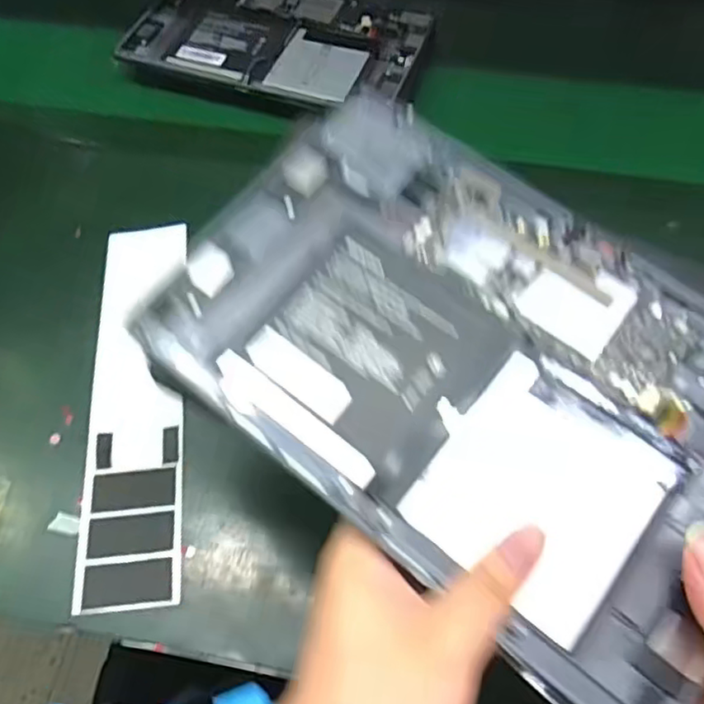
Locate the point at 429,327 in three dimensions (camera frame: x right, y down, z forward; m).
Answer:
(0.033, -0.011, 0.276)

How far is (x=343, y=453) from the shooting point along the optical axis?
0.257 m

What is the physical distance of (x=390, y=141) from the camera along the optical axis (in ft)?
1.022

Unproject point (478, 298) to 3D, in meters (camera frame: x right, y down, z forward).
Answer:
(0.055, -0.024, 0.282)

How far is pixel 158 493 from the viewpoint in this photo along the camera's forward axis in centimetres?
38.2

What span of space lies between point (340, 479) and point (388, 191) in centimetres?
13.5

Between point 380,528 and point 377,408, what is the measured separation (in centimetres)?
4.8

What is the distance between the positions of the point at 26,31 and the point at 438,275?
621mm

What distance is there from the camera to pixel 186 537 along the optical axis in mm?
368

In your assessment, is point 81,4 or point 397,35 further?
point 81,4

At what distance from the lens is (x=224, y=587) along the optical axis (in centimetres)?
35.5

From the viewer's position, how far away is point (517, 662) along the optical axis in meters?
0.223

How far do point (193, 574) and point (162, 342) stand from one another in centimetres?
15.6

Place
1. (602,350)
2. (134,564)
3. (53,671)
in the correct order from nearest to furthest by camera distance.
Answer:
(602,350), (134,564), (53,671)

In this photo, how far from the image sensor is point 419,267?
28.8 cm

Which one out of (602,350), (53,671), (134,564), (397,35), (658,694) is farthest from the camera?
(53,671)

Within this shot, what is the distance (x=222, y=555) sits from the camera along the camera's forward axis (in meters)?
0.364

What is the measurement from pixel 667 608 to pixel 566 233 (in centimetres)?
15.7

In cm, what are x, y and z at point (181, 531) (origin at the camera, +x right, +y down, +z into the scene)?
(-9.9, 10.4, 36.9)

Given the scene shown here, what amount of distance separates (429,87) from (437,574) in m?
0.536

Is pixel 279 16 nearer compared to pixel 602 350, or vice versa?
pixel 602 350

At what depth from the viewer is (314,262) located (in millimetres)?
286

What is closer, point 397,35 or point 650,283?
point 650,283
